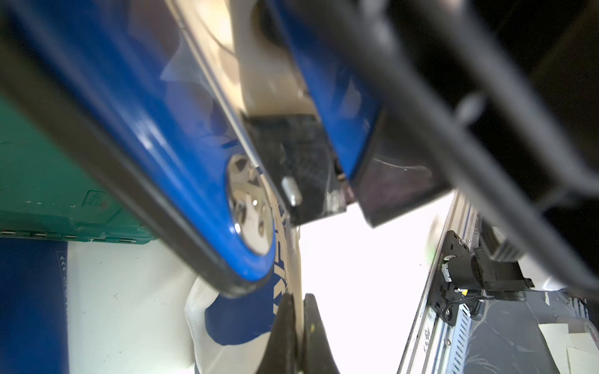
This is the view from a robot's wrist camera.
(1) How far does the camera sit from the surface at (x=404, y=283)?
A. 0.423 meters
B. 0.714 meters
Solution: A
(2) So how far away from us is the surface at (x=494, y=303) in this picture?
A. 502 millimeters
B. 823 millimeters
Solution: A
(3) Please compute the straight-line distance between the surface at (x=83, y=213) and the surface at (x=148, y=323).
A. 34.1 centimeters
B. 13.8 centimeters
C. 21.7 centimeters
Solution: B
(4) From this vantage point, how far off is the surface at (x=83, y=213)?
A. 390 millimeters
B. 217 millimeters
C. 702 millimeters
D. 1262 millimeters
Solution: B
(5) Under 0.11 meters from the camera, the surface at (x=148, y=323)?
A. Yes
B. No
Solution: B
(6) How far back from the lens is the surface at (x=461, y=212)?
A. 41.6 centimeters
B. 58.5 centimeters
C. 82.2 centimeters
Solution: B
